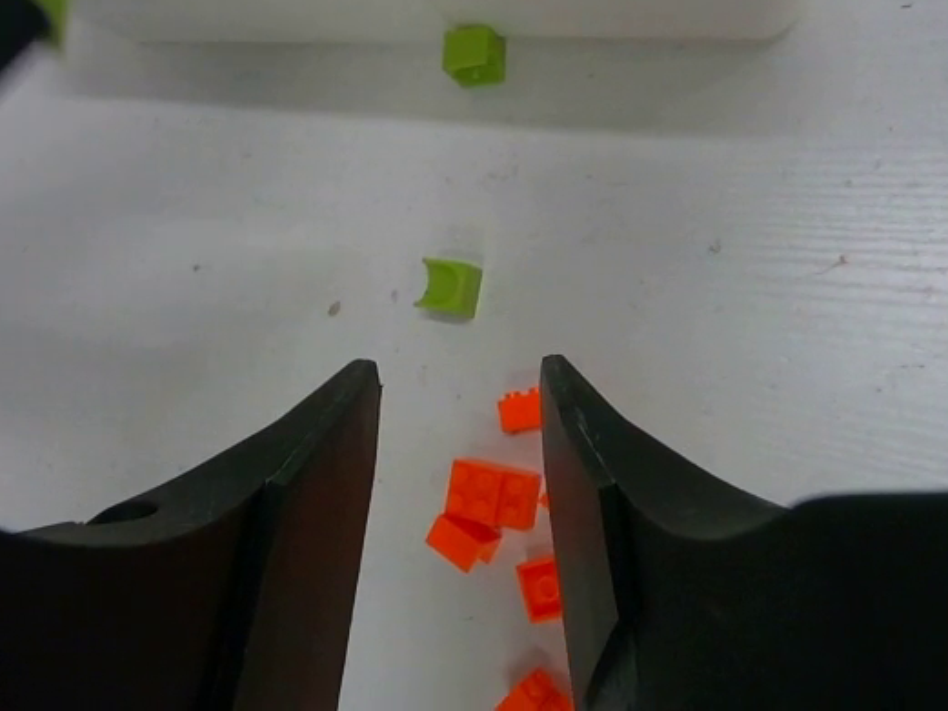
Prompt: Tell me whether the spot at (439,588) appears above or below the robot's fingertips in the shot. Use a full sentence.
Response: The spot at (439,588) appears below the robot's fingertips in the shot.

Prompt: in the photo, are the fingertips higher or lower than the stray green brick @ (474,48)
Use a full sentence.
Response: In the photo, the fingertips appear lower than the stray green brick @ (474,48).

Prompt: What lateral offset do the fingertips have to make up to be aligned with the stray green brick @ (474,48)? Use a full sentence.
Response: Taken left-right from the claw, the stray green brick @ (474,48) is located 0.003 metres right.

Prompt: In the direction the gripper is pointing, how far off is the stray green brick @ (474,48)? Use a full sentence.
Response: Along the tool axis, the stray green brick @ (474,48) sits beyond the tool tip by 0.124 metres.

